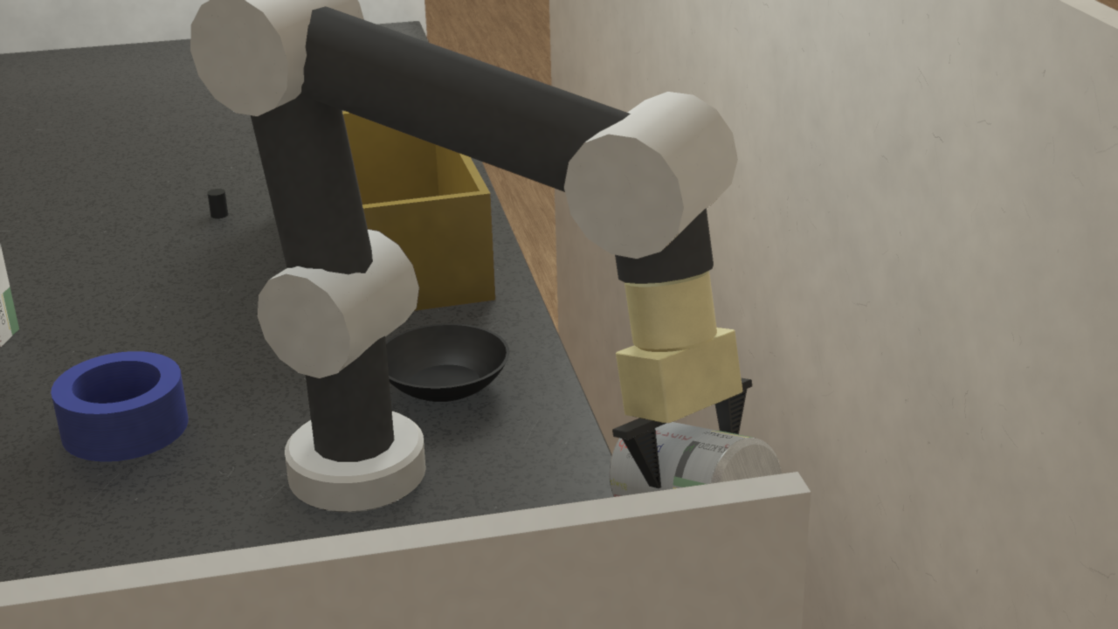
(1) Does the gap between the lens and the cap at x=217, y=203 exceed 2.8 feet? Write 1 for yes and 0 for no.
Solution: 1
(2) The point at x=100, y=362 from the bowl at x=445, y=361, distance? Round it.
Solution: 1 foot
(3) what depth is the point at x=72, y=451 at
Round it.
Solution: 4 feet
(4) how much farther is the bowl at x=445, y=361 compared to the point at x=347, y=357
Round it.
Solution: 1 foot
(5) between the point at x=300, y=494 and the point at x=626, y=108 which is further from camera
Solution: the point at x=626, y=108
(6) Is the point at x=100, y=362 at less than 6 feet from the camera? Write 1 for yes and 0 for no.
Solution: 1
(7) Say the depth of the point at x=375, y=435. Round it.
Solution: 4 feet
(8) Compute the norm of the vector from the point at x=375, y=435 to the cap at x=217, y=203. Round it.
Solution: 2 feet
